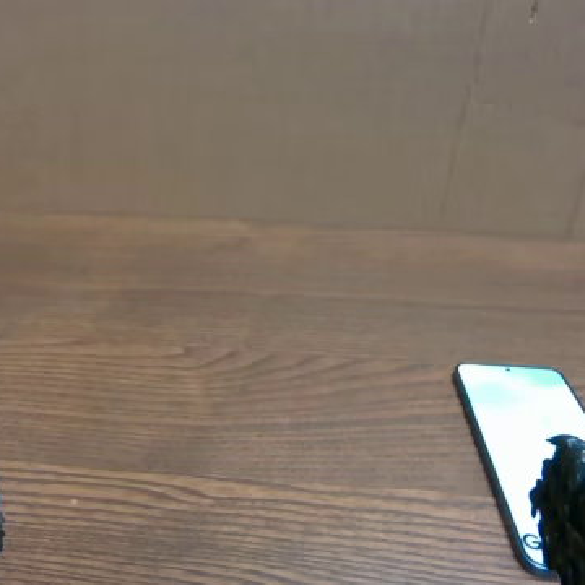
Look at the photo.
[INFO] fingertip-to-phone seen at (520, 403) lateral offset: Right: 17.8 cm.
